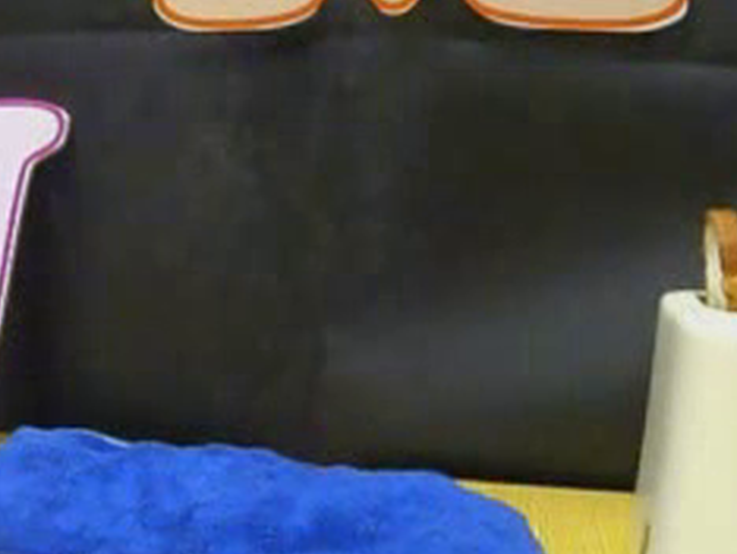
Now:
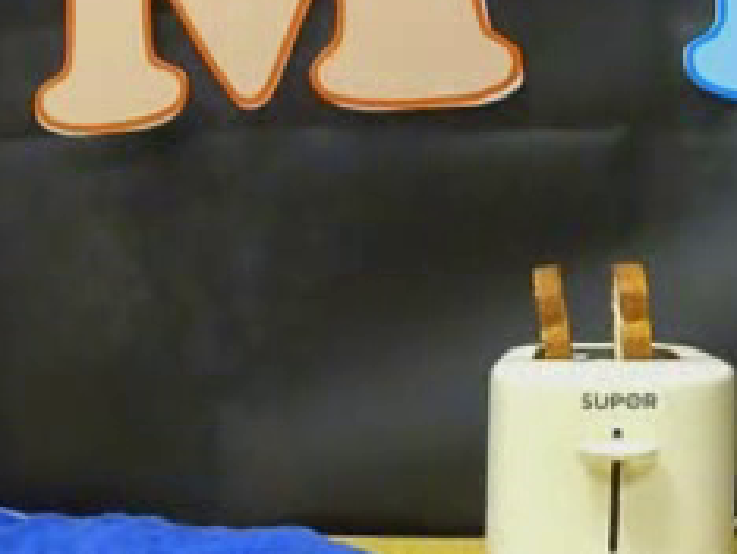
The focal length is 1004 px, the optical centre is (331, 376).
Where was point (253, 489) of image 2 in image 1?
[358, 422]
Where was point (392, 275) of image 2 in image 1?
[528, 205]
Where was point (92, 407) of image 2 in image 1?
[190, 324]
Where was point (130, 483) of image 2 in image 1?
[225, 409]
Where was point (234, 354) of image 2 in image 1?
[352, 278]
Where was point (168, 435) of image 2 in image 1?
[271, 361]
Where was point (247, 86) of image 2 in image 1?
out of view
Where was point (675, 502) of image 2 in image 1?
out of view
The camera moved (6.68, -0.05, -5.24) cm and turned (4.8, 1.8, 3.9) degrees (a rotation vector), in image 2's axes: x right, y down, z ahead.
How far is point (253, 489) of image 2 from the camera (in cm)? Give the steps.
Match in image 1: (358, 422)
Lens distortion: too large to triangulate
Estimated depth ≈ 83.1 cm
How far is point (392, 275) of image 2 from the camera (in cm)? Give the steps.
Match in image 1: (528, 205)
Lens distortion: too large to triangulate
Estimated depth ≈ 76.7 cm
